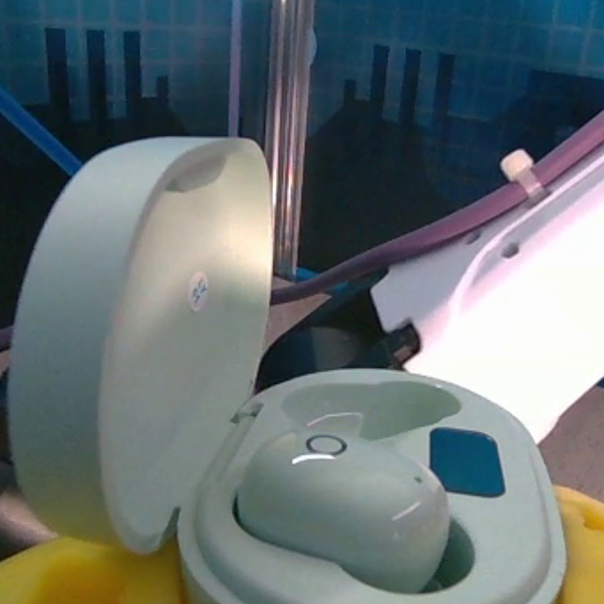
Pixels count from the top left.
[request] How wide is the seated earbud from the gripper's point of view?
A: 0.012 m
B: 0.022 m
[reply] A: 0.012 m
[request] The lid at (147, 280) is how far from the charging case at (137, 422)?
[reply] 0.015 m
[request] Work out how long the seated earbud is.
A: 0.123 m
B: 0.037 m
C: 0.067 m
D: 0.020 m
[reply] D: 0.020 m
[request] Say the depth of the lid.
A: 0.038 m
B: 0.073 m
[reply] B: 0.073 m
